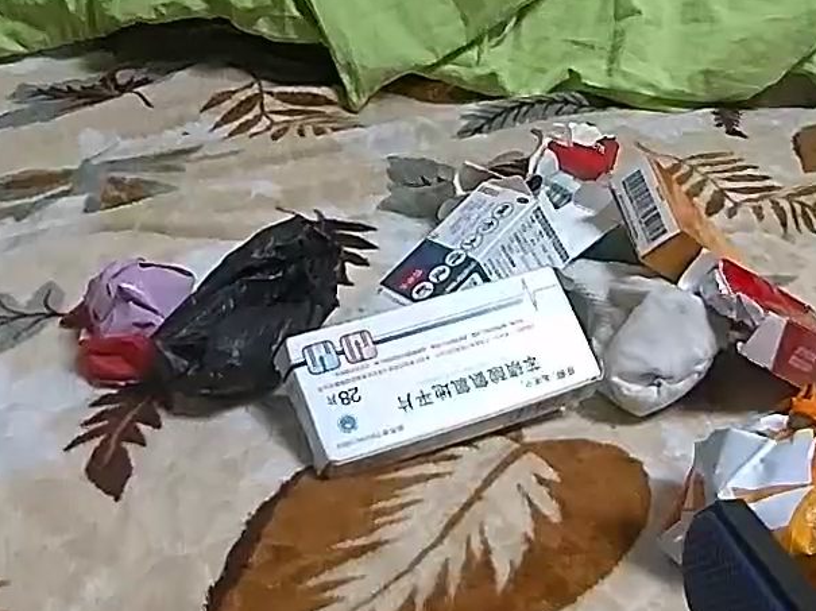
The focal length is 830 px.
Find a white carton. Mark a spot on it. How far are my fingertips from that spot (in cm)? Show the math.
Where the fingertips would meet: at (331, 480), depth ≈ 13.1 cm
White carton: at (453, 367), depth ≈ 29.4 cm
Forward = object depth - fingertip depth = 29.4 - 13.1 = 16.3 cm
Right of the fingertips ≈ 4.4 cm
Down from the fingertips ≈ 0.2 cm
Distance = √(forward² + right² + down²) = √(16.3² + 4.4² + 0.2²) = 16.9 cm
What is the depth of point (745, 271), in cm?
32.7
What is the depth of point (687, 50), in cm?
68.2
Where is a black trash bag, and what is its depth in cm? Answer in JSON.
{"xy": [273, 287], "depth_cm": 33.1}
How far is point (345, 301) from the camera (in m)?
0.391
